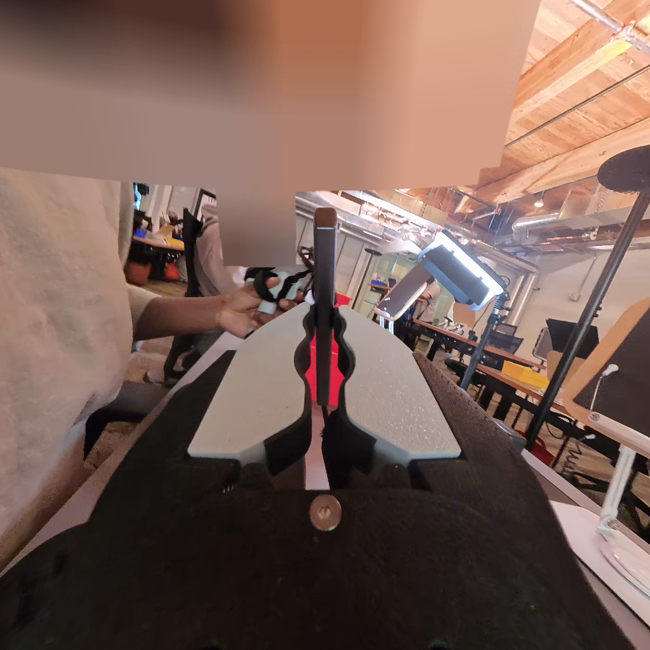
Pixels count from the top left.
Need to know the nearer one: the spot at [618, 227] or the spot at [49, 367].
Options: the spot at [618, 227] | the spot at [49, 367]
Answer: the spot at [49, 367]
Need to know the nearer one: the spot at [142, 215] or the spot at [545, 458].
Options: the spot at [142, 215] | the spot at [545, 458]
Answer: the spot at [545, 458]
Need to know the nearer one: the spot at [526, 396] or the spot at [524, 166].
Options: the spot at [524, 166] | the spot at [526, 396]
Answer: the spot at [526, 396]
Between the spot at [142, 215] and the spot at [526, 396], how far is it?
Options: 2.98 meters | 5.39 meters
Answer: 5.39 meters
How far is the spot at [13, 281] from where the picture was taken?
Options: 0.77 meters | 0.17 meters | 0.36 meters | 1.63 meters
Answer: 0.17 meters
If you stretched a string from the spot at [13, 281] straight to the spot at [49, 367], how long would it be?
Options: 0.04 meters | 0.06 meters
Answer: 0.06 meters
